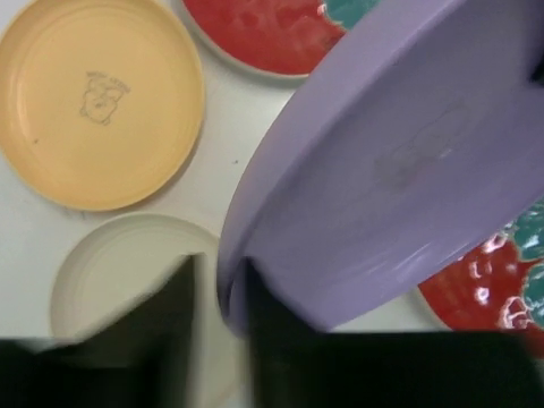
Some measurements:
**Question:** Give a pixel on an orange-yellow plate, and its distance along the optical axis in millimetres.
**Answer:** (94, 92), 396 millimetres

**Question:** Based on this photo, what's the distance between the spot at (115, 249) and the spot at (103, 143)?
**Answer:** 99 millimetres.

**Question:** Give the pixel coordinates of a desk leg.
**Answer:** I don't see any desk leg in this image.

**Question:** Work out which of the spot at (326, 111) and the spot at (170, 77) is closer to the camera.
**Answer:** The spot at (326, 111).

